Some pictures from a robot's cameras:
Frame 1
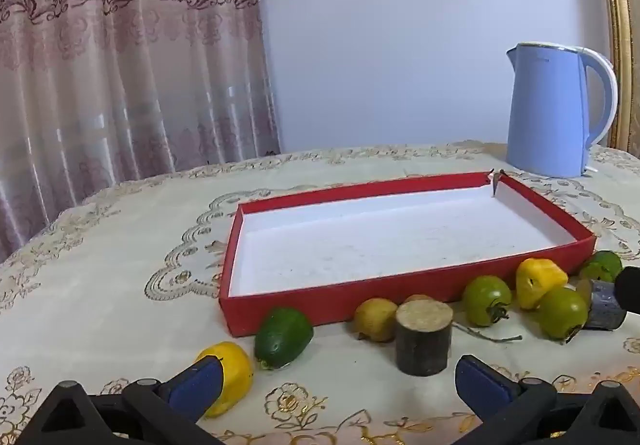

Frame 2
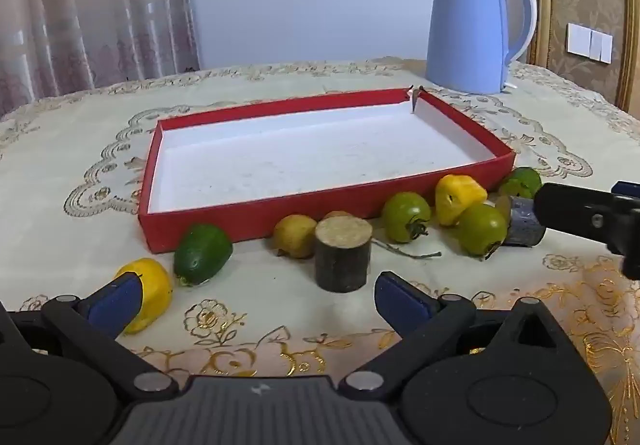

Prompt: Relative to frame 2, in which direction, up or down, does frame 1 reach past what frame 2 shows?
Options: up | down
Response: up

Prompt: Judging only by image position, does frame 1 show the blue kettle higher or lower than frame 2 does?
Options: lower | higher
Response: lower

